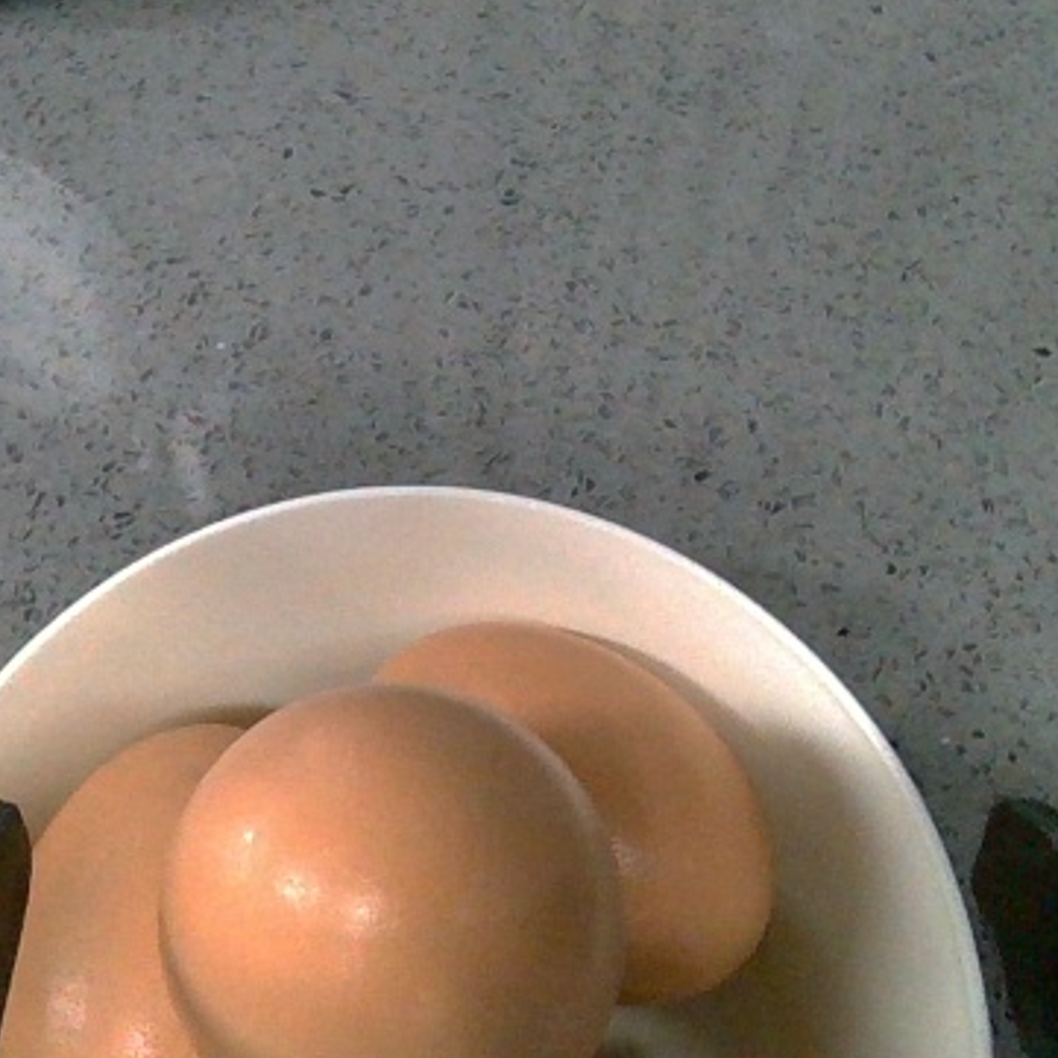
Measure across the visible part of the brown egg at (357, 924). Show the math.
Real size ≈ 3.9 cm
Opposite edges: (165, 924), (619, 924)
Size in pixels = 619 − 165 = 454 px
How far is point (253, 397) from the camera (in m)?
0.220
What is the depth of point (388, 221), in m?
0.243
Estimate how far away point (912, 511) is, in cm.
20.0
